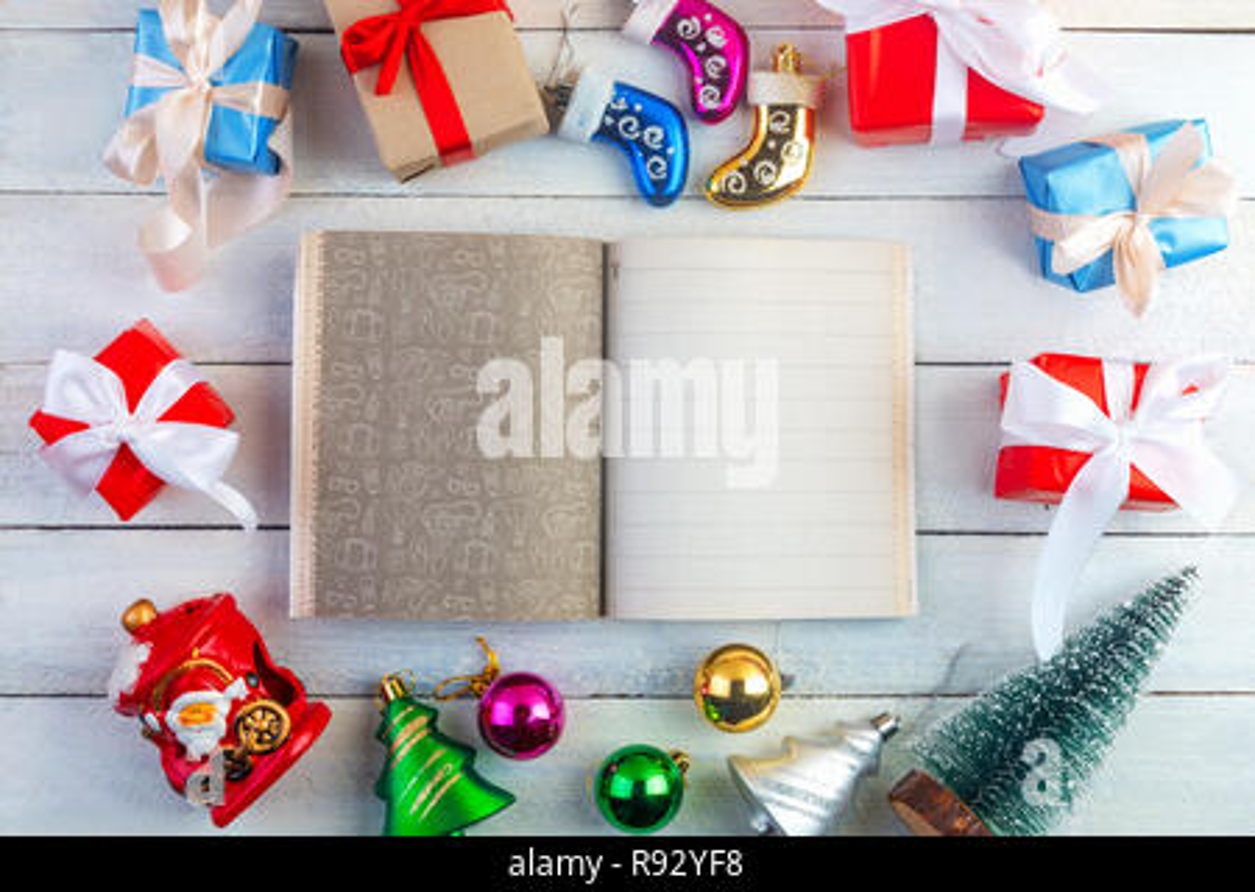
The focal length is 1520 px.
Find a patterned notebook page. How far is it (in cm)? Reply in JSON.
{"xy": [422, 430], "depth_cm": 73.5}
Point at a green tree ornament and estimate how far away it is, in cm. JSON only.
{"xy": [1038, 728], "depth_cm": 69.3}
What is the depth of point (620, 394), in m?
0.74
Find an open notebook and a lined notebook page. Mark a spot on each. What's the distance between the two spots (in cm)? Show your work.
Open notebook: pixel (539, 405), depth ≈ 73.6 cm
Lined notebook page: pixel (815, 430), depth ≈ 74.5 cm
Gap across the image ≈ 13.5 cm
Depth gap = 74.5 - 73.6 = 0.9 cm
Straight-line distance = √(gap across the image² + depth gap²) = √(13.5² + 0.9²) = 13.5 cm
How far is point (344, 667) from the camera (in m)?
0.74
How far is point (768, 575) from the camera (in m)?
0.74
